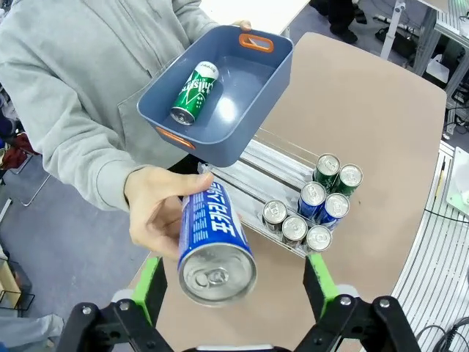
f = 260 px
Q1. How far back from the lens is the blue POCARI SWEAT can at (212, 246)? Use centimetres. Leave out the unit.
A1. 17.8

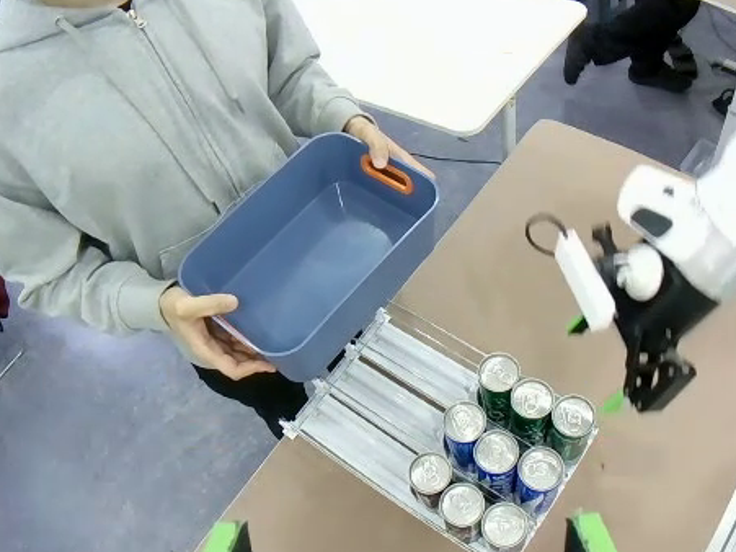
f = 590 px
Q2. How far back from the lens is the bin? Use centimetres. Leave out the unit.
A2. 74.6

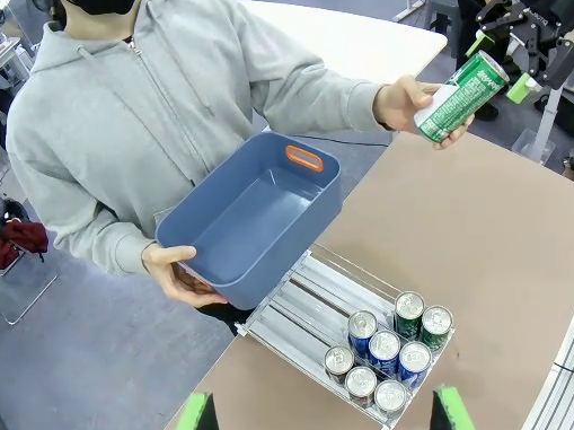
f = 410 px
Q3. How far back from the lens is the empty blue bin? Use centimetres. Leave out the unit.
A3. 71.7

